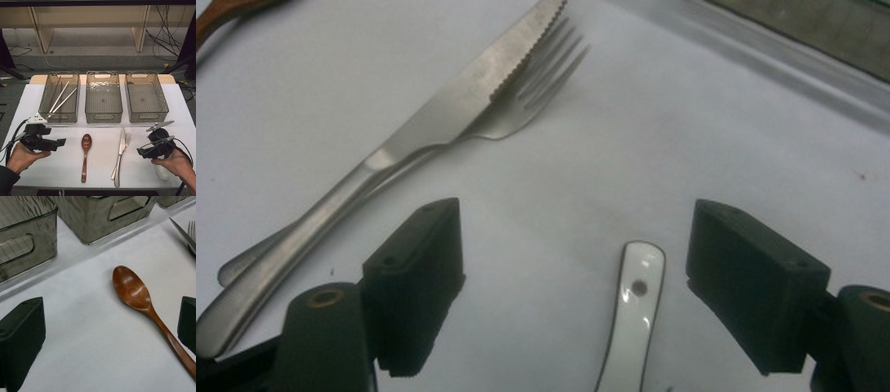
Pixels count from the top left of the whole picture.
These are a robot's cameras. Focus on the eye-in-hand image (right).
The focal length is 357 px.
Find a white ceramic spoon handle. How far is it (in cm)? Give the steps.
Location: (635, 318)
Opposite edges: (616, 315), (653, 322)
Size in pixels = sqrt((653 - 616)^2 + (322 - 315)^2) = 38 px
Physical size ≈ 1.5 cm
Depth = focal length * physical size / size in pixels = 357 * 1.5 / 38 = 14.1 cm
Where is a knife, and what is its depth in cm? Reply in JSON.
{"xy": [442, 105], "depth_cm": 15.6}
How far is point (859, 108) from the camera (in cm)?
15.6
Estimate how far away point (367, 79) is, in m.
0.179
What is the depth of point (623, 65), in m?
0.169
